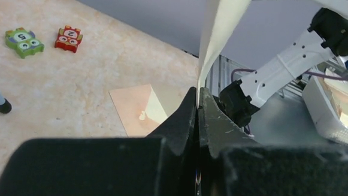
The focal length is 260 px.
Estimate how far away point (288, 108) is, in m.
0.895
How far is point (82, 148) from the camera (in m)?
0.034
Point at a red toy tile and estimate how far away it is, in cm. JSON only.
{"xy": [68, 38], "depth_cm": 61.8}
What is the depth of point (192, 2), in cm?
80.7
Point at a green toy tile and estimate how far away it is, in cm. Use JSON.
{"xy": [24, 41], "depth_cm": 55.1}
